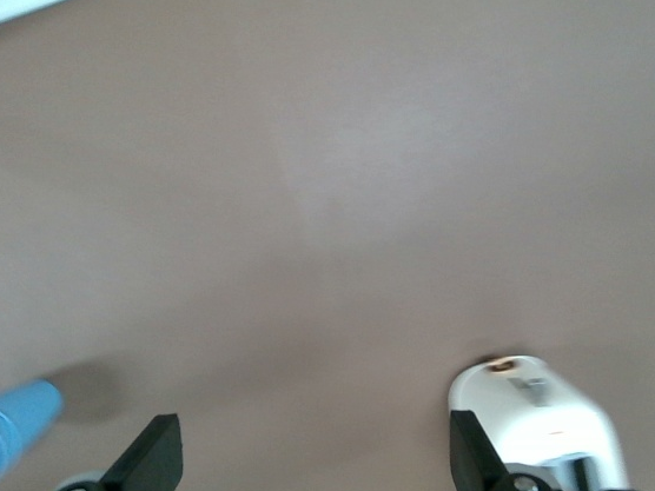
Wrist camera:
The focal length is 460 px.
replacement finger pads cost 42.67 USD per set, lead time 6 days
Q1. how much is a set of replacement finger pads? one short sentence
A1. A set of replacement finger pads costs 42.67 USD.

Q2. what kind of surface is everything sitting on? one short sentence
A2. It's a plain, smooth, greyish-beige surface with a slight sheen.

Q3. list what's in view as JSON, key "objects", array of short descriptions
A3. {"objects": ["blue cylindrical object", "white rounded object", "two black gripper fingers"]}

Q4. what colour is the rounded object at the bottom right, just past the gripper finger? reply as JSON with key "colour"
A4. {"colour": "white"}

Q5. Depth to the spot at (10, 429), please. Roughly is fine.
A5. 50 centimeters

Q6. So how far away from us is pixel (233, 94) in this picture? Roughly is fine.
A6. 57 centimeters

Q7. the depth at pixel (355, 439)? Roughly is fine.
A7. 62 centimeters

Q8. What's the camera depth reading for pixel (488, 41)? Roughly is fine.
A8. 56 centimeters

